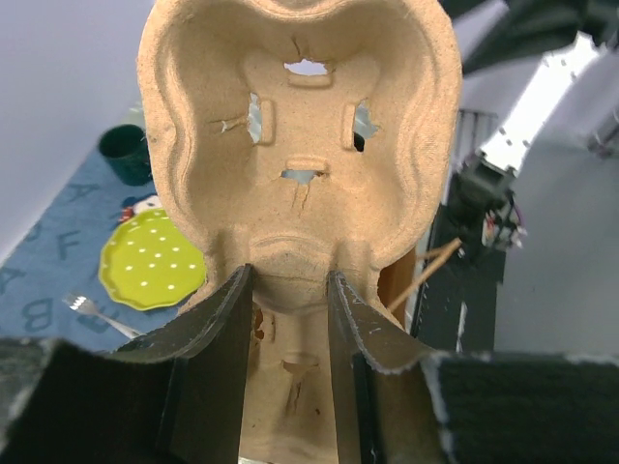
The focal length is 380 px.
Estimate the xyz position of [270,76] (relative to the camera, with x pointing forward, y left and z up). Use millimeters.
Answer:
(146, 15, 61)

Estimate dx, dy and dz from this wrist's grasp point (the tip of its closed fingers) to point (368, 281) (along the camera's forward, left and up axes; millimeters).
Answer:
(-5, -29, 0)

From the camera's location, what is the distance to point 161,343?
0.254ft

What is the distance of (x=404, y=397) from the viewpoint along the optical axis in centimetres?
4.6

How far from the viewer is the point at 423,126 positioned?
0.119 m

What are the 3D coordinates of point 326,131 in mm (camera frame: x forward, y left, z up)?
(153, -7, 41)

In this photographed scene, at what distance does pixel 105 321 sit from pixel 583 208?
869mm

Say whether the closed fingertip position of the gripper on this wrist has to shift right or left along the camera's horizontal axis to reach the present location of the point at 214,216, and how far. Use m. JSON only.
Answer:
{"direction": "left", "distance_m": 0.031}

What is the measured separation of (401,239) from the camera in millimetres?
134

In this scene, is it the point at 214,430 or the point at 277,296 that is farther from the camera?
the point at 277,296

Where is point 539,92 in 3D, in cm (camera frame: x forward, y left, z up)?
(52.2, -32.2, 19.8)

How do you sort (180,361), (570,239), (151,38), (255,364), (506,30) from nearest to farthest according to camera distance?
1. (180,361)
2. (151,38)
3. (255,364)
4. (506,30)
5. (570,239)

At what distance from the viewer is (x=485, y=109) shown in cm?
83.5

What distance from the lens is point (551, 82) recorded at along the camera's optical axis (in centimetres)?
51.3

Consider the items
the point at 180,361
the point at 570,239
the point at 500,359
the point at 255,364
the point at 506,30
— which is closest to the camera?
the point at 500,359

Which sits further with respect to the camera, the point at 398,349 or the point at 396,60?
the point at 396,60

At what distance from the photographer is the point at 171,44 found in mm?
120

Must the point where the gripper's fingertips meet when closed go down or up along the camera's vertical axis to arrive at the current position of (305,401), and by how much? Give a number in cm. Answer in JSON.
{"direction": "down", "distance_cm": 6.0}

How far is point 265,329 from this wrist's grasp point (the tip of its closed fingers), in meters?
0.034

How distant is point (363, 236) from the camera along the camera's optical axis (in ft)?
0.473

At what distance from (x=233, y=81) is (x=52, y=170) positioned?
74.0 centimetres

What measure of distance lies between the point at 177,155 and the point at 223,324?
6.9 centimetres

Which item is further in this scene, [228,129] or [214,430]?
[228,129]

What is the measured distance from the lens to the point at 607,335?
0.581 meters

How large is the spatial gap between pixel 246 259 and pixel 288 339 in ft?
0.146

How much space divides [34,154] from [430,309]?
744 mm

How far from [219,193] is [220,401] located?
8.3 cm
